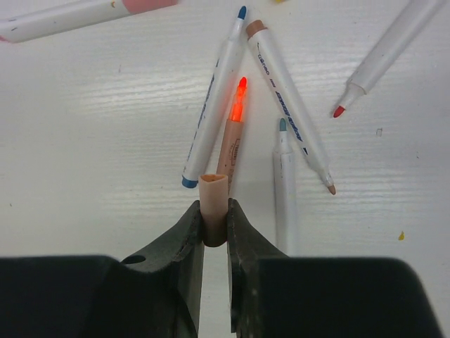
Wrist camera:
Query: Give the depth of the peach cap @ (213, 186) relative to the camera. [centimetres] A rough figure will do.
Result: 12 cm
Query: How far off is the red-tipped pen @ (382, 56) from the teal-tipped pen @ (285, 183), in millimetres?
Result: 89 mm
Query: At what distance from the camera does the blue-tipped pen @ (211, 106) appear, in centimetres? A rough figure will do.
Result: 17 cm
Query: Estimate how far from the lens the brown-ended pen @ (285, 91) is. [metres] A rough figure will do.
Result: 0.16 m
